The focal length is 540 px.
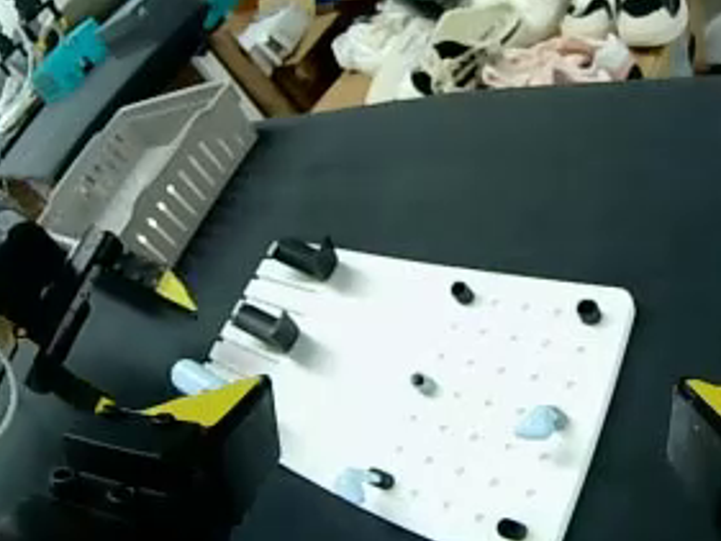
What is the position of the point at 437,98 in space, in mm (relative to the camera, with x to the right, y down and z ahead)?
(68, -156, 472)

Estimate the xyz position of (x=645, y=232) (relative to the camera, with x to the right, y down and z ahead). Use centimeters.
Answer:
(16.5, -1.9, 28.4)

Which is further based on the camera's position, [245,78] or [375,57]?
[245,78]

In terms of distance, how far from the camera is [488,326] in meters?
0.303

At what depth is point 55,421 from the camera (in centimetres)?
53.8

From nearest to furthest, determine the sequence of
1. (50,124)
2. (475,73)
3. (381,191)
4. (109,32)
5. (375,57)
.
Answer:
(381,191), (475,73), (375,57), (109,32), (50,124)

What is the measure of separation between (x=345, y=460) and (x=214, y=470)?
238 millimetres

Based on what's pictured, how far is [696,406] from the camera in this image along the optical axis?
0.082 m

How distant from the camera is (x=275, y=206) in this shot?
0.515m

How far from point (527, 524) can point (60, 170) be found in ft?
4.568

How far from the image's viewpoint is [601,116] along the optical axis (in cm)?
35.2

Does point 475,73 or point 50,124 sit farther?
point 50,124

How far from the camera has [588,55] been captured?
0.665 m

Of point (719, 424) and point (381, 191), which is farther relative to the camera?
point (381, 191)

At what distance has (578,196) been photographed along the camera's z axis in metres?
0.326

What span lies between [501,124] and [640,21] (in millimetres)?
469

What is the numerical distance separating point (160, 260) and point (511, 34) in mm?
646

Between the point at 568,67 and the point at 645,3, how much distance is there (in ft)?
0.648

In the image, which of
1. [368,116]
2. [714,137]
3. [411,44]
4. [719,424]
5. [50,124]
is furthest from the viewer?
[50,124]

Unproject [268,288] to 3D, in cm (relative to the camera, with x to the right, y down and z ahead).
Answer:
(-7.5, 1.6, 43.7)

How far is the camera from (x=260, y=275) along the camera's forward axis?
451 millimetres

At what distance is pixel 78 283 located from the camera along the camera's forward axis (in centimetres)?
36.9

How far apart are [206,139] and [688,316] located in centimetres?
49.7
